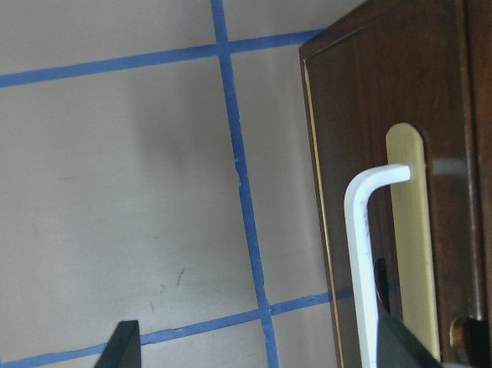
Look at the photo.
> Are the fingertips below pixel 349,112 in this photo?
Yes.
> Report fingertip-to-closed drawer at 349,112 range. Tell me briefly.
My estimate: 16.3 centimetres.
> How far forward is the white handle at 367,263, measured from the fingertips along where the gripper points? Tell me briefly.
Looks like 5.1 centimetres.
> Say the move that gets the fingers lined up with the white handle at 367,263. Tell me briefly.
The offset is 6.3 centimetres right and 1.1 centimetres up.
